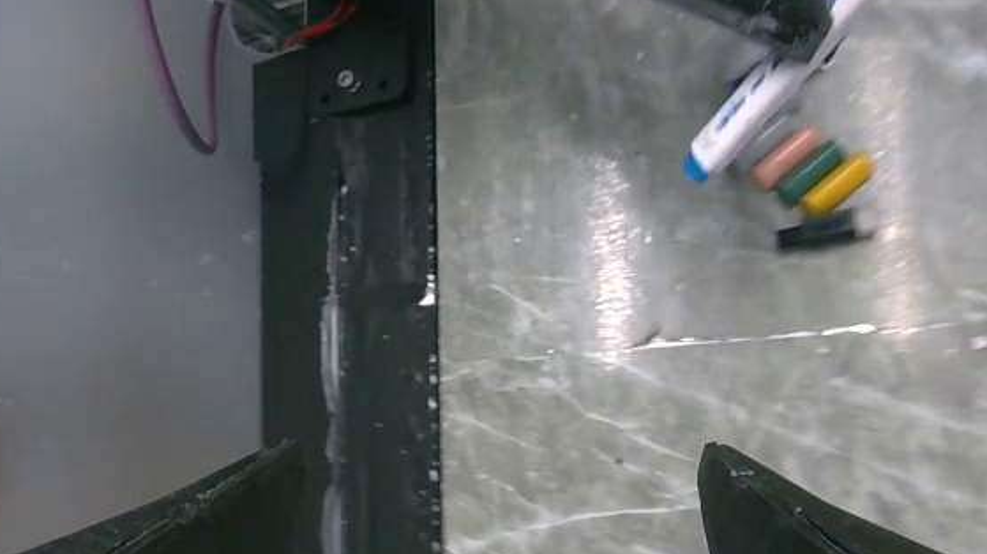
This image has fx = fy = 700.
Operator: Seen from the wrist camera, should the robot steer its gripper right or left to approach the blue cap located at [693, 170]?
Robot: right
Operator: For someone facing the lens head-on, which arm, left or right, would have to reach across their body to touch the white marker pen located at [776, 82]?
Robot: right
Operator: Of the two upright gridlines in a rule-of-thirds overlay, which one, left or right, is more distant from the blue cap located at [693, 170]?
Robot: left
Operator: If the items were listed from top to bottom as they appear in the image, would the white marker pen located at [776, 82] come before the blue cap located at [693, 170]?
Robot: yes
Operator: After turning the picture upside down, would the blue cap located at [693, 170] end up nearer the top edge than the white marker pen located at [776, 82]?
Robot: yes
